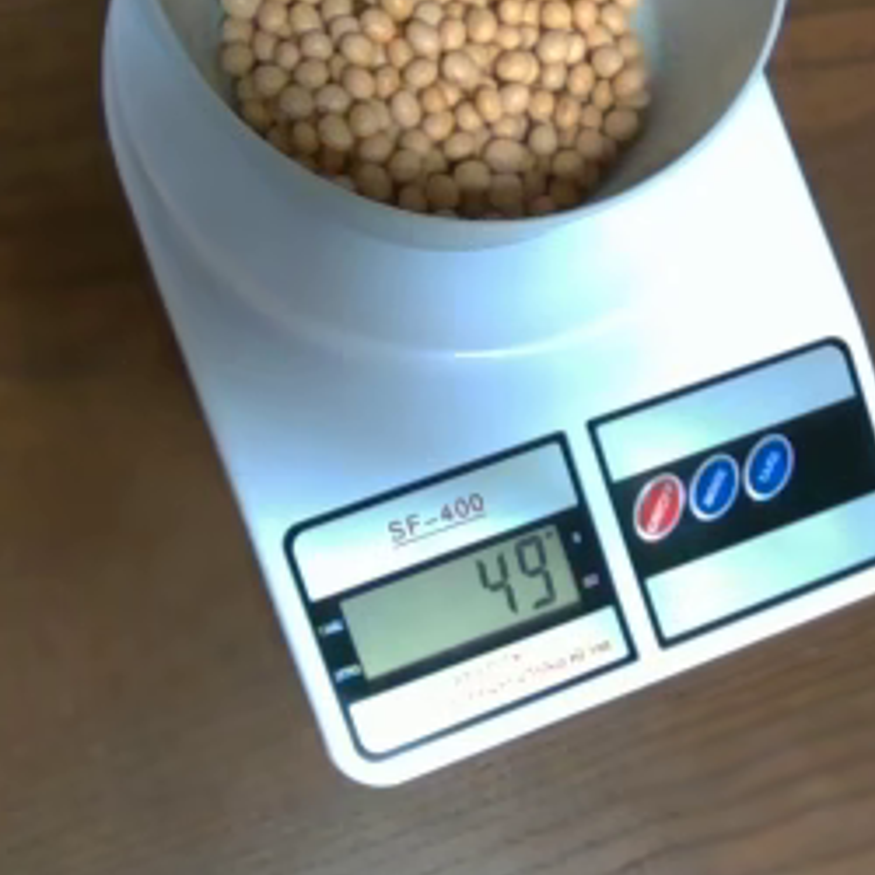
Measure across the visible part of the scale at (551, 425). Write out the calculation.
True size ≈ 15.1 cm
Opposite edges: (197, 385), (800, 169)
Size in pixels = √((800 - 197)² + (385 - 169)²) = 641 px
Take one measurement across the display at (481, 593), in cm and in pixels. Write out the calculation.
True size ≈ 5.1 cm
Opposite edges: (355, 641), (568, 561)
Size in pixels = √((568 - 355)² + (641 - 561)²) = 228 px
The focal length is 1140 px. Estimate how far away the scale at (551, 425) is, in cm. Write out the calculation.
Depth = focal length · true size / size in pixels = 1140 · 15.1 / 641 = 26.9 cm
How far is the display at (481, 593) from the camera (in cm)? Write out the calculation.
Depth = focal length · true size / size in pixels = 1140 · 5.1 / 228 = 25.5 cm
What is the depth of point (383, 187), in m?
0.23
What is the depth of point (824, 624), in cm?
28.7
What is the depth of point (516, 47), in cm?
23.2
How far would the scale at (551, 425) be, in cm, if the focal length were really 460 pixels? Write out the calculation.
Depth = focal length · true size / size in pixels = 460 · 15.1 / 641 = 10.8 cm
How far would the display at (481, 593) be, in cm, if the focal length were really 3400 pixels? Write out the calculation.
Depth = focal length · true size / size in pixels = 3400 · 5.1 / 228 = 76.1 cm
